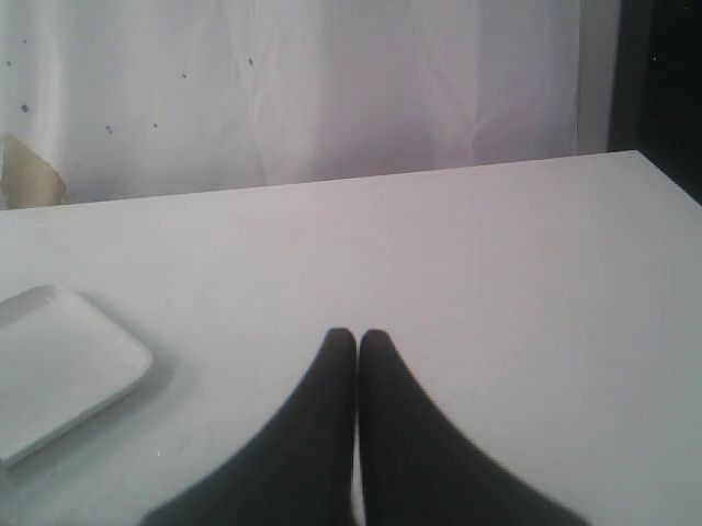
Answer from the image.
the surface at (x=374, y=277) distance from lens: 51 centimeters
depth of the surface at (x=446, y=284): 48 centimeters
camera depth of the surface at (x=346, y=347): 11 centimeters
